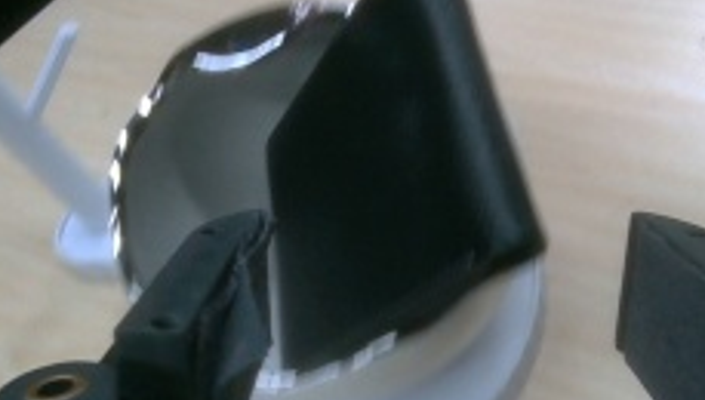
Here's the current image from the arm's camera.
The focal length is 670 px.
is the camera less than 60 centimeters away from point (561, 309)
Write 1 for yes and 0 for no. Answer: 1
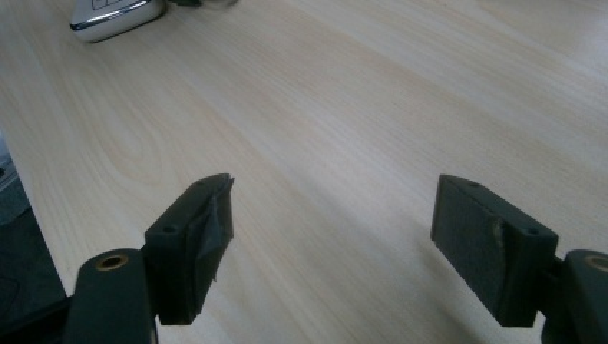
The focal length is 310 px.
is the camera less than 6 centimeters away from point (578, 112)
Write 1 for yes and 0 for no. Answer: 0
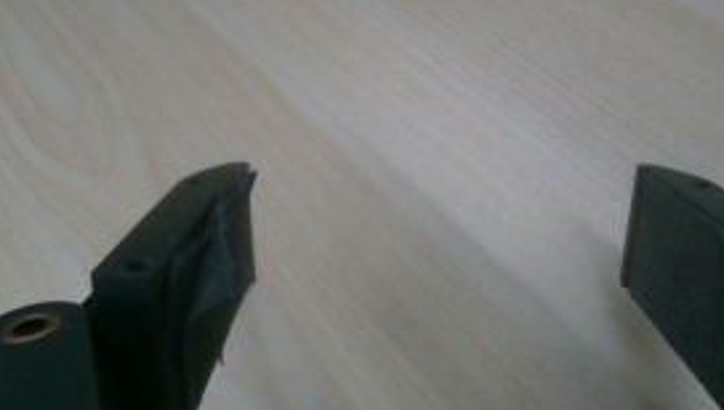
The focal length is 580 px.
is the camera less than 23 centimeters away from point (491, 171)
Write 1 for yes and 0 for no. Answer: 1
